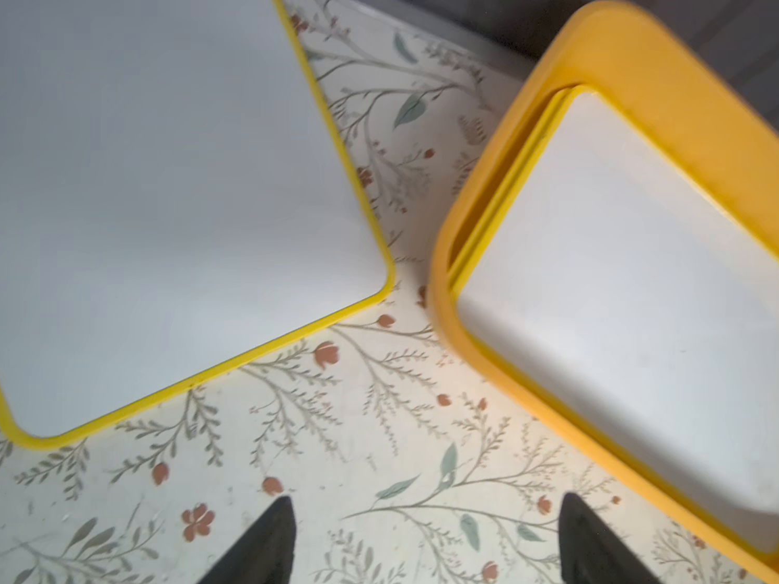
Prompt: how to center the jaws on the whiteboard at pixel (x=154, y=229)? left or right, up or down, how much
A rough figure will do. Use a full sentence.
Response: The end effector points straight at the whiteboard at pixel (x=154, y=229) after shifting 154 mm to the left and 37 mm up.

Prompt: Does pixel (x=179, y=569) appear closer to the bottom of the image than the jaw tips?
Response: Yes.

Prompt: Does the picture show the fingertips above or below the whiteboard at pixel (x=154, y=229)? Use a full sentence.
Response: In the picture, the fingertips are below the whiteboard at pixel (x=154, y=229).

